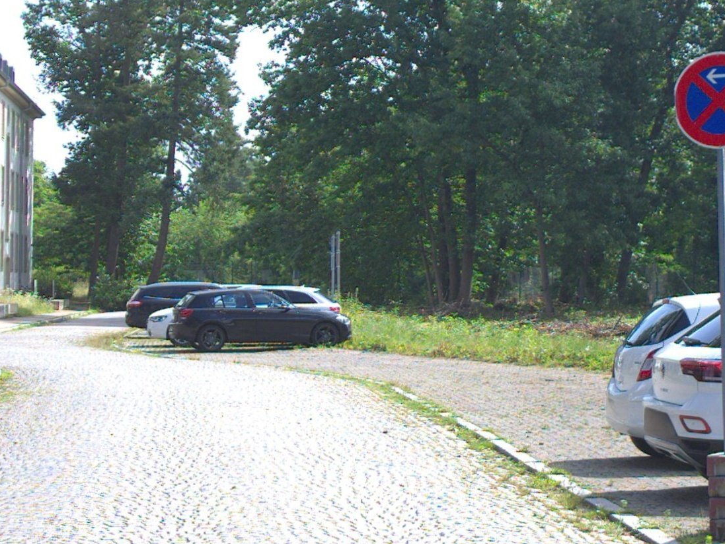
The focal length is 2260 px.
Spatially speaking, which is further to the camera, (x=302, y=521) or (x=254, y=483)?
(x=254, y=483)

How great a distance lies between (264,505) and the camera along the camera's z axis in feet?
50.6

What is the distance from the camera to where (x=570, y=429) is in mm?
24335

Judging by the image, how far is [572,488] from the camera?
17793 millimetres

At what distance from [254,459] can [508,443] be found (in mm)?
3613

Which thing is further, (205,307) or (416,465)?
(205,307)

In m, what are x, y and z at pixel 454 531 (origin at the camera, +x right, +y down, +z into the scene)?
(0.58, 1.62, 14.25)

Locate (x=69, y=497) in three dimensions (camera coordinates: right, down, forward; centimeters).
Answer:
(-205, 156, 1578)

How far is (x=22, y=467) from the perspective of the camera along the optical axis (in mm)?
18457

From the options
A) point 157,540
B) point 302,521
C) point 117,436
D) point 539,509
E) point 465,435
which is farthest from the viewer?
point 465,435

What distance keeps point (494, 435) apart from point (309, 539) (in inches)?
389

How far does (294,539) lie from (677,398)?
4.48 meters

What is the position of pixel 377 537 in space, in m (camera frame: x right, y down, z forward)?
(0.09, 1.63, 13.97)

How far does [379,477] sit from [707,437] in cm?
306

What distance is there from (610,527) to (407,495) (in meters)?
1.83

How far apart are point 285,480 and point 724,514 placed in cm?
346

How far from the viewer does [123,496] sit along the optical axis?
15898 mm

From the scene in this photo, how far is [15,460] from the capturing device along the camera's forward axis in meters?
19.0

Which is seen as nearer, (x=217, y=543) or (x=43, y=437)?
(x=217, y=543)

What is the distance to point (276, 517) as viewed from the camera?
48.0 ft

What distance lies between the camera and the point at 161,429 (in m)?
22.7

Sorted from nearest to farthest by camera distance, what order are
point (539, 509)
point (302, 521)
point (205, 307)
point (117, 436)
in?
1. point (302, 521)
2. point (539, 509)
3. point (117, 436)
4. point (205, 307)

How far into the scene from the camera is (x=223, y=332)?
5220 cm
